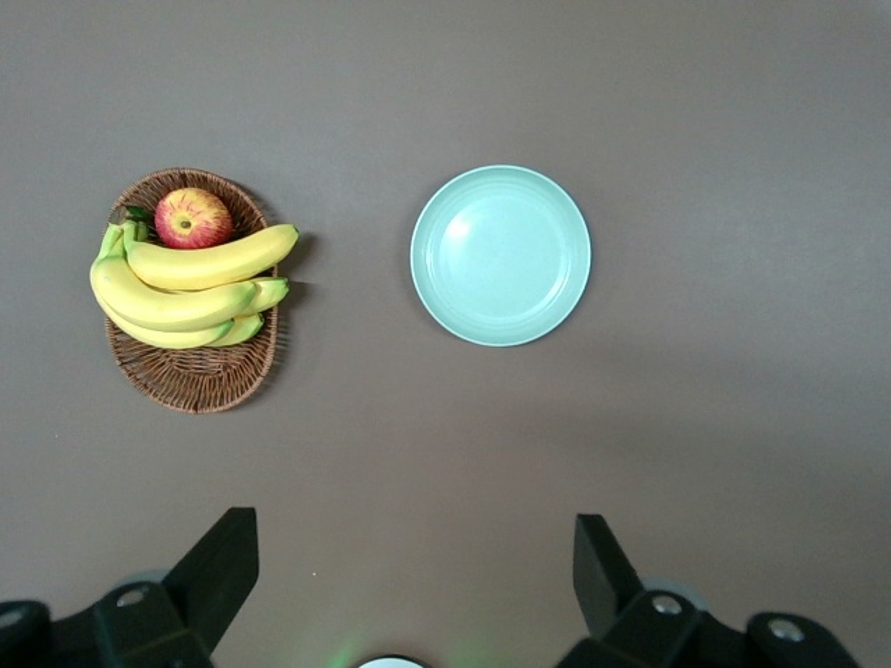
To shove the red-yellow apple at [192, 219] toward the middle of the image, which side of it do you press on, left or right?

Left.

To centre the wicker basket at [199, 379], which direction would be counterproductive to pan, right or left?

Right.

